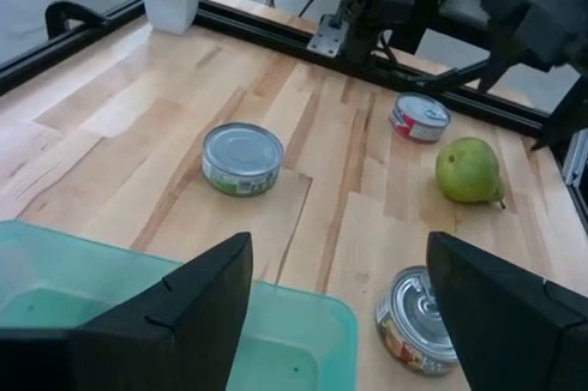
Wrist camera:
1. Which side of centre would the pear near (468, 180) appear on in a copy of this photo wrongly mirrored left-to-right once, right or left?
left
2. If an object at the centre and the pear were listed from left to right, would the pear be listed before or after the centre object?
after
